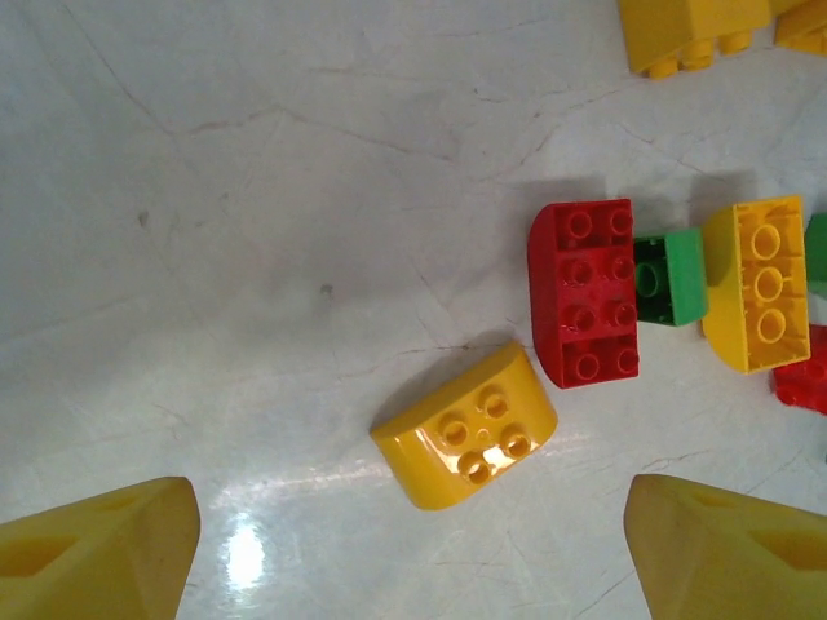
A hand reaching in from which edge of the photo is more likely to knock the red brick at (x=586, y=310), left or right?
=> Right
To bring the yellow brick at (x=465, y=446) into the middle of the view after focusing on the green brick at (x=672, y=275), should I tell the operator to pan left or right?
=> Left
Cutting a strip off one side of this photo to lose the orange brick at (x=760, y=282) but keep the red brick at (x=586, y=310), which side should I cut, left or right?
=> Right
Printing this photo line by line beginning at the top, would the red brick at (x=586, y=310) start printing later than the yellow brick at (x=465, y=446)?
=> No
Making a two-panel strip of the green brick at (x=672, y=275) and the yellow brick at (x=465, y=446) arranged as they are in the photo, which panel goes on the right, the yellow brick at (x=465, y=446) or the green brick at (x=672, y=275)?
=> The green brick
